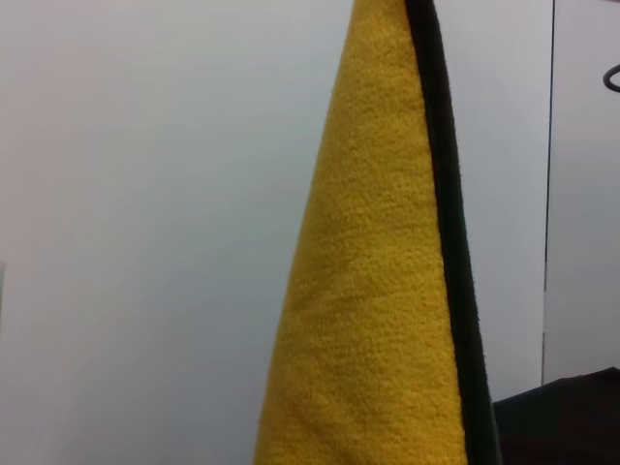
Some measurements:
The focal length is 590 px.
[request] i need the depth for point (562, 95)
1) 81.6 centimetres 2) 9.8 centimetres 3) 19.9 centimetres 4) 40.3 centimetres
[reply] 1) 81.6 centimetres
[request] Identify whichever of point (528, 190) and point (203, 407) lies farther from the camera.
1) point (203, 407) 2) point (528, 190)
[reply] 2) point (528, 190)
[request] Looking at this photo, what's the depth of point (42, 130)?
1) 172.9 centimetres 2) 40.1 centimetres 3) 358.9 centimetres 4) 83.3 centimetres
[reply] 2) 40.1 centimetres
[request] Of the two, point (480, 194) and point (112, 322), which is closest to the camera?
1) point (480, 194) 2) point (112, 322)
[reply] 2) point (112, 322)
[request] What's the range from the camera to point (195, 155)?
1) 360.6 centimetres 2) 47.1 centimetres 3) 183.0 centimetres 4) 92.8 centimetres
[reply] 2) 47.1 centimetres
